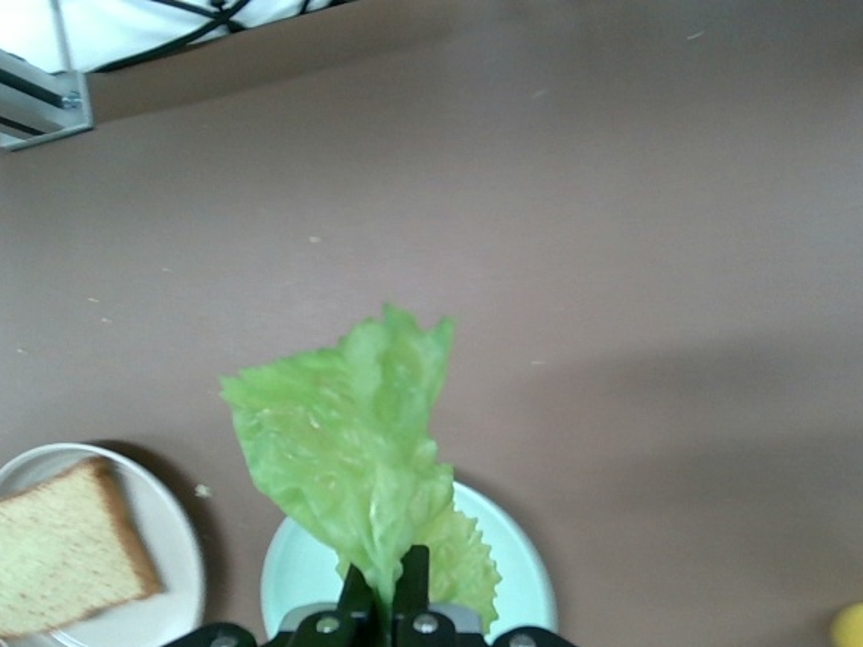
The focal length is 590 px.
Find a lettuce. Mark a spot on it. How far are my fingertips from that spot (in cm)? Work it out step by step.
Where the fingertips would meet: at (394, 582), depth ≈ 16.4 cm
Lettuce: at (329, 419), depth ≈ 15.4 cm
Forward = object depth − fingertip depth = 15.4 − 16.4 = -1.0 cm
Right of the fingertips ≈ -1.6 cm
Down from the fingertips ≈ -4.6 cm
Straight-line distance = √(forward² + right² + down²) = √((-1.0)² + (-1.6)² + (-4.6)²) = 5.0 cm
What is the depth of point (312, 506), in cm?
15.0
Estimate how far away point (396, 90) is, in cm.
39.4
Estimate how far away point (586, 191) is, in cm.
37.6
